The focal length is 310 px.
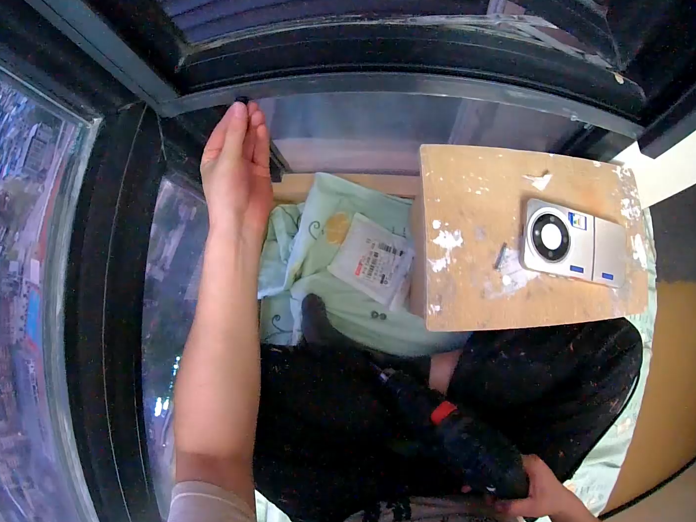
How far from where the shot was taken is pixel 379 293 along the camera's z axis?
535mm

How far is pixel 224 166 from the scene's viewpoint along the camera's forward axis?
26.7cm

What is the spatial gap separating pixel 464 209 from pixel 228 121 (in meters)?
0.26

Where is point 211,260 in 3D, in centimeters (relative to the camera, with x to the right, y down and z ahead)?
(-13.1, 0.0, 27.3)

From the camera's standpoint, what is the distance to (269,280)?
52.8cm

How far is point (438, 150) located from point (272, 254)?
1.195 feet

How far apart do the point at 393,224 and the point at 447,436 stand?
1.312 feet

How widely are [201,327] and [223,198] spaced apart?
0.416 feet

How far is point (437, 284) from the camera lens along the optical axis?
0.29 metres

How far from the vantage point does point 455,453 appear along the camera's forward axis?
0.45 meters

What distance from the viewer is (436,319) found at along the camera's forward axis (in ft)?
0.95

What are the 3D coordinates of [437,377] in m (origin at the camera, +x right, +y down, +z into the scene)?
(0.142, 0.182, 0.439)

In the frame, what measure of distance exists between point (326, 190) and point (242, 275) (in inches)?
10.30

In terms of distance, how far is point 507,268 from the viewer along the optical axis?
28.6 centimetres

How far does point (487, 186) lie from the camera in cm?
29.8

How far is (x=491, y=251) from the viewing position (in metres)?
0.29

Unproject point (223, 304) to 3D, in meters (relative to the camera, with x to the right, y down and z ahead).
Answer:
(-0.118, 0.042, 0.271)
